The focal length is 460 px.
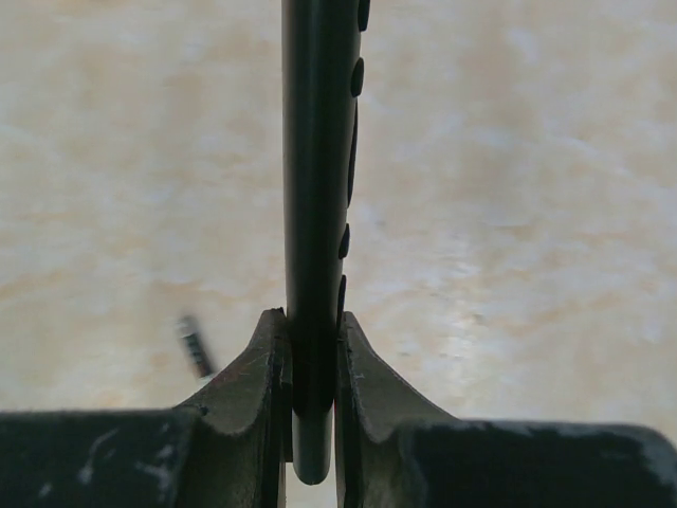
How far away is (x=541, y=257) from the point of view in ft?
0.924

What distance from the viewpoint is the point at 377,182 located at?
282 mm

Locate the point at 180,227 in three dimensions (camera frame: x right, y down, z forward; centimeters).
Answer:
(-10.1, -1.7, 28.9)

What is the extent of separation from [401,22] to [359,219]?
0.120 meters

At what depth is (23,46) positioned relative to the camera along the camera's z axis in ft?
0.929

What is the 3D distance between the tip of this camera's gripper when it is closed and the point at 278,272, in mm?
144

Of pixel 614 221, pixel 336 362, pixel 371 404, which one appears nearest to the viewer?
pixel 371 404

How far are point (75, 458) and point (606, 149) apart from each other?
0.312m

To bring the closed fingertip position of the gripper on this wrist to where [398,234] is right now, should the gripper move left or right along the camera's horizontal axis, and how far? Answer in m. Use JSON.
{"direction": "right", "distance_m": 0.044}

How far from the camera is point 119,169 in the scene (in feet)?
0.942

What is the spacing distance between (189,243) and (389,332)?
0.455ft

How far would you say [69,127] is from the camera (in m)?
0.286

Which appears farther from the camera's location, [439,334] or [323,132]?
[439,334]

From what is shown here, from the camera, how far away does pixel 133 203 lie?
28.9 centimetres

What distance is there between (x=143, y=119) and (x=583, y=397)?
1.073 ft

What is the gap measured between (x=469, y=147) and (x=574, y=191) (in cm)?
6.9

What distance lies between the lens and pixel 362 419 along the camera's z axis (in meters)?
0.067

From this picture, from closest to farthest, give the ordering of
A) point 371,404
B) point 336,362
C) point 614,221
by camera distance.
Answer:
1. point 371,404
2. point 336,362
3. point 614,221

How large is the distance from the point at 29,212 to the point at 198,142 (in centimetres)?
12.2

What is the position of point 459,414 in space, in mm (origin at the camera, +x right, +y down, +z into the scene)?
(77, 102, 291)

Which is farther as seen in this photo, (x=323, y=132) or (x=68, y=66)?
(x=68, y=66)

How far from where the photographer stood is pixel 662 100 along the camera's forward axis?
0.272 metres

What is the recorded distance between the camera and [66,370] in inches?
11.80

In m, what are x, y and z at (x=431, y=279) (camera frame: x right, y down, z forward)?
(0.057, 0.016, 0.285)

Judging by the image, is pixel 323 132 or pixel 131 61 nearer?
pixel 323 132

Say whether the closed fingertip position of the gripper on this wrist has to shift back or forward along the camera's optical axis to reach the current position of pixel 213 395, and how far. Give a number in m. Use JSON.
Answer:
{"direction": "back", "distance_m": 0.069}

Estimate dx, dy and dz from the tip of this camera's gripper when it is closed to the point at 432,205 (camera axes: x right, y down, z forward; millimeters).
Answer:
(65, -51, 133)
